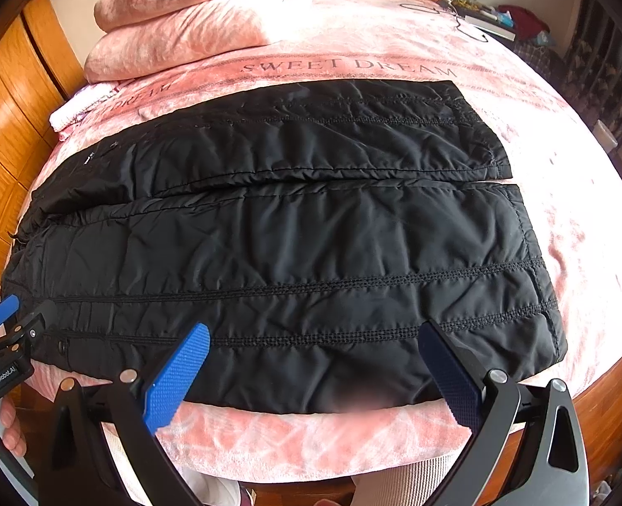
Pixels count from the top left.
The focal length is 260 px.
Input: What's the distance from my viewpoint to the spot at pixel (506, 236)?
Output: I'd estimate 8 inches.
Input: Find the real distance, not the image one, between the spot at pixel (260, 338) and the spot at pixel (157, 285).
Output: Straight line: 5 inches.
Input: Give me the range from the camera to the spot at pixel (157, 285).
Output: About 8 inches from the camera.
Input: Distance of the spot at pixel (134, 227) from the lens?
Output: Roughly 9 inches.
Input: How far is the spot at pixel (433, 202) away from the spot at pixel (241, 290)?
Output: Close to 7 inches.
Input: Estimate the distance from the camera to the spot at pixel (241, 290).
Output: About 8 inches.
